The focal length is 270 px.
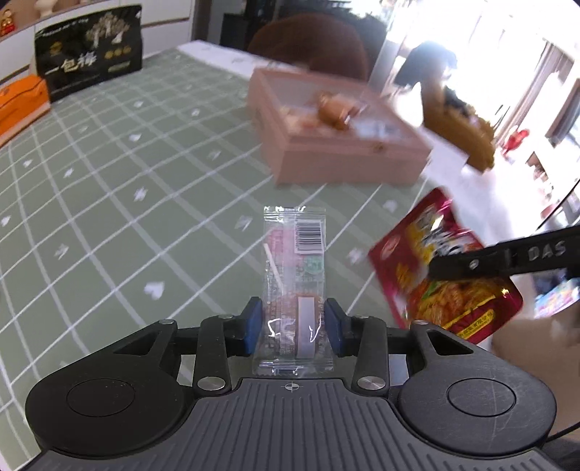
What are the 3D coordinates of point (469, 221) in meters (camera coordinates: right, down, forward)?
(0.284, -0.029, 0.362)

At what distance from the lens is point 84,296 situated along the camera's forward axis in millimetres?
177

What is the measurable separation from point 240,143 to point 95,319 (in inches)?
10.62

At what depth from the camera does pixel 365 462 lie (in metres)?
0.04

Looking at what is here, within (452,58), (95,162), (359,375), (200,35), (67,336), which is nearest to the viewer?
(359,375)

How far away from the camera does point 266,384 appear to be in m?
0.06

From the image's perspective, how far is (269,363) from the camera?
0.13 m

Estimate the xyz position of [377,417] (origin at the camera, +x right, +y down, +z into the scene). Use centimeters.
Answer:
(1.9, 3.9, 4.8)

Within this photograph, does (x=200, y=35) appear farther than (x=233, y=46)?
Yes

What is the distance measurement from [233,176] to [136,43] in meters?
0.44

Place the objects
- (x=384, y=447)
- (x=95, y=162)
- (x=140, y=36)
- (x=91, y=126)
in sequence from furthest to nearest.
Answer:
(x=140, y=36), (x=91, y=126), (x=95, y=162), (x=384, y=447)

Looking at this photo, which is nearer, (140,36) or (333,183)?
(333,183)

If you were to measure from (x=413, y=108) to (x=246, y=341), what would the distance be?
3.52m

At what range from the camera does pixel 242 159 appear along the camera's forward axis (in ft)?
1.05

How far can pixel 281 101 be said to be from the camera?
1.286ft

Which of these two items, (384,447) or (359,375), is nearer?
(384,447)

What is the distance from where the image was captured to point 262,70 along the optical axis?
1.141 ft

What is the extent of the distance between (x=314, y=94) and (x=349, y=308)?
347 mm

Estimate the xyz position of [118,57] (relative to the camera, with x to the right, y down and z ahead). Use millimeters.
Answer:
(-354, -376, 378)

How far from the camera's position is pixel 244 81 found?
1.555 feet

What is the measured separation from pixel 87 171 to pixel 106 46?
0.34 metres

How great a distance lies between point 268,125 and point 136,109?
23.7 centimetres

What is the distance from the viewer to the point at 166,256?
0.22m
